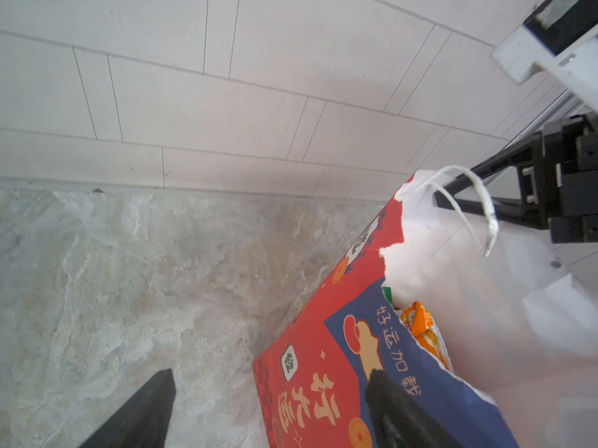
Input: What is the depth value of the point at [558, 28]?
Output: I'd estimate 20.1 cm.
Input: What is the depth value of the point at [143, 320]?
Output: I'd estimate 30.7 cm.
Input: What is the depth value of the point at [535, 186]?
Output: I'd estimate 23.3 cm.
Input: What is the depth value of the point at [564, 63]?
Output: I'd estimate 20.3 cm.
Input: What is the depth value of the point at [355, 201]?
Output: I'd estimate 64.8 cm.
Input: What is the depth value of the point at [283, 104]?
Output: I'd estimate 44.8 cm.
